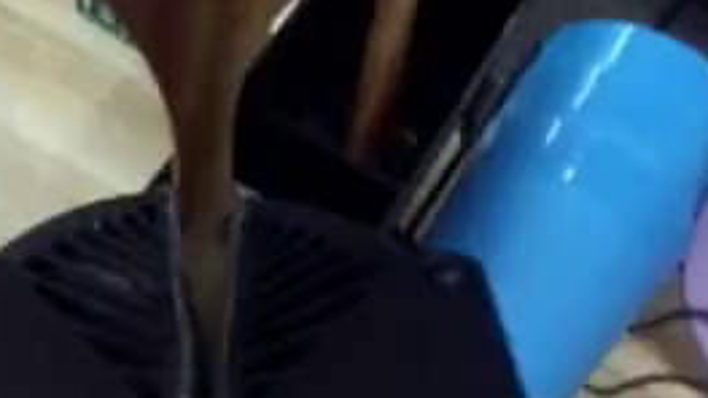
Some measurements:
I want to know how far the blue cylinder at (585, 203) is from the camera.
31.7 cm

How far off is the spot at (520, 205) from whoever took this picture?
31.9 cm

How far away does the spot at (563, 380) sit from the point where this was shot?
31.3 cm

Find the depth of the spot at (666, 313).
38.6 cm

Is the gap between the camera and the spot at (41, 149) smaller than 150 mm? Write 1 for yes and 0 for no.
0

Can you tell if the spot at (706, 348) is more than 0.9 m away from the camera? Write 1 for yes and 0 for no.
0

